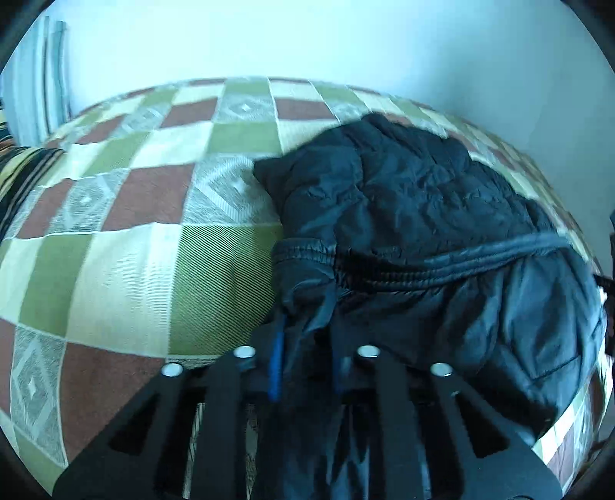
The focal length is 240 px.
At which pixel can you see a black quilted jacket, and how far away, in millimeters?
[415, 215], 170 millimeters

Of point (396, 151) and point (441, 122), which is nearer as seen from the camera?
point (396, 151)

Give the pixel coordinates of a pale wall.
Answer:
(308, 39)

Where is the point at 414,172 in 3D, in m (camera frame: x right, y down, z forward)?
(0.110, -0.081, 0.215)

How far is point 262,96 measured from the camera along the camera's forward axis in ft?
1.091

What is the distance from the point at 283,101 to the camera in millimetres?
326

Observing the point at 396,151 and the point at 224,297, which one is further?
the point at 396,151

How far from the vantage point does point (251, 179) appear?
200 millimetres

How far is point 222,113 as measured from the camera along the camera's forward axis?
11.11 inches

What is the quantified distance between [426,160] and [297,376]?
0.839ft

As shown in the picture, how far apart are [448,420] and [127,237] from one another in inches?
8.30

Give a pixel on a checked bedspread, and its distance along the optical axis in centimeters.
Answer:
[146, 231], 15.1 centimeters

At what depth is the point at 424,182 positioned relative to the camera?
20.7cm

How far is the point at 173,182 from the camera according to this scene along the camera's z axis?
18.7cm

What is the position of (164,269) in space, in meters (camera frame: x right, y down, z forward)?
(-0.096, 0.012, 0.137)

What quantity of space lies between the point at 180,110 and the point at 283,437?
0.415 m

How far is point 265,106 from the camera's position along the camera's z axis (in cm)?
30.6

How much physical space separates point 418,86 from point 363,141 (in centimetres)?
44.4

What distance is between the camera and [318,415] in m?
0.084
